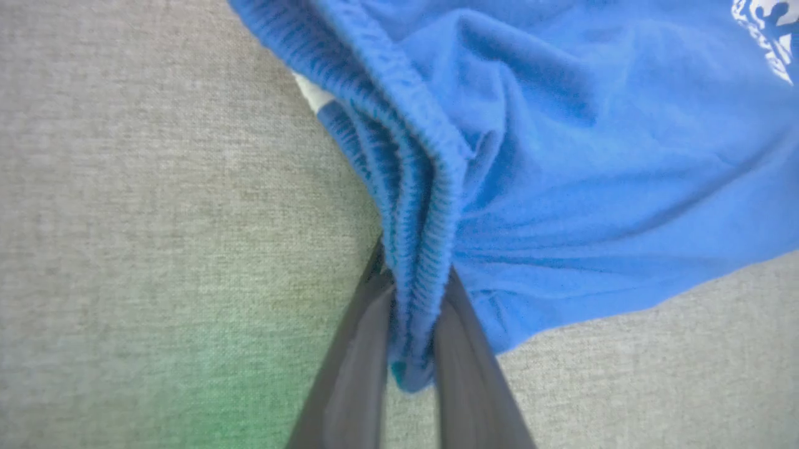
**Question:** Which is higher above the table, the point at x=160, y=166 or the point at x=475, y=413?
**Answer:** The point at x=475, y=413.

